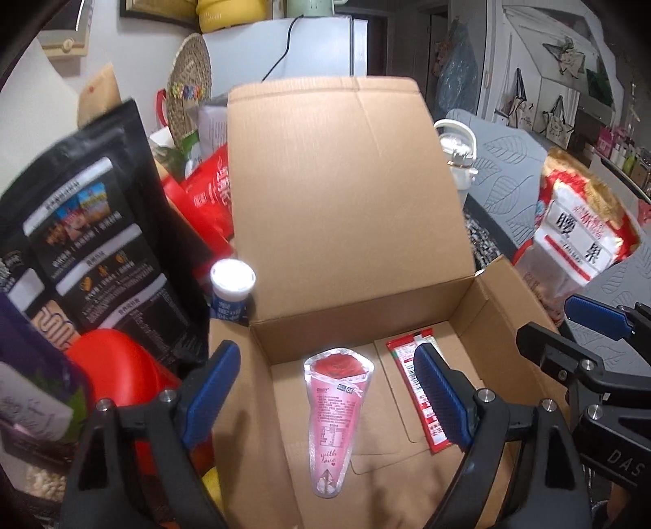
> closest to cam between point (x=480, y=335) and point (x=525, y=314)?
In the depth comparison of point (x=480, y=335) and point (x=525, y=314), the closer one is point (x=525, y=314).
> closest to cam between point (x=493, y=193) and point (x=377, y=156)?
In the depth comparison of point (x=493, y=193) and point (x=377, y=156), the closer one is point (x=377, y=156).
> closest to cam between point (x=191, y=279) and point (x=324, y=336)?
In the depth comparison of point (x=191, y=279) and point (x=324, y=336), the closer one is point (x=191, y=279).
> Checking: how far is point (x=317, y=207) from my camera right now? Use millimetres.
Along the camera's viewing axis, point (x=317, y=207) is 210 mm out.
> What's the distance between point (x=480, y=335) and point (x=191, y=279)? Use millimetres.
In the real scene, point (x=480, y=335) and point (x=191, y=279) are separated by 302 mm, point to point.
